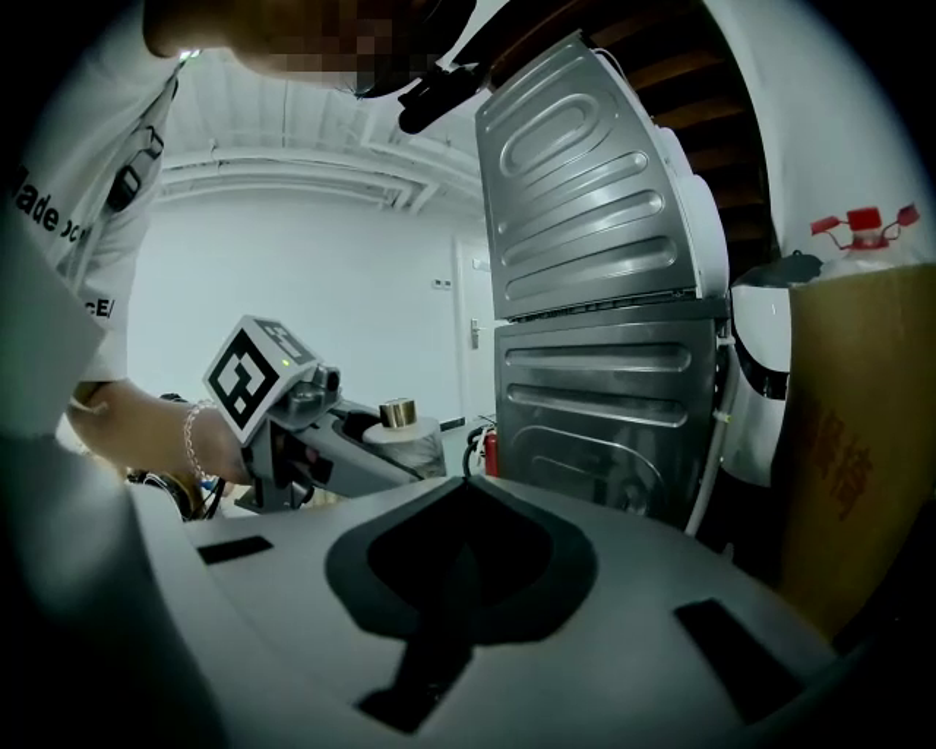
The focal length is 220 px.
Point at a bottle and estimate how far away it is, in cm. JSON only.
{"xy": [392, 423], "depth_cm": 17.2}
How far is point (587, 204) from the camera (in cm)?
34.7
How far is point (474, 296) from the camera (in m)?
2.331
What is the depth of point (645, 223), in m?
0.274
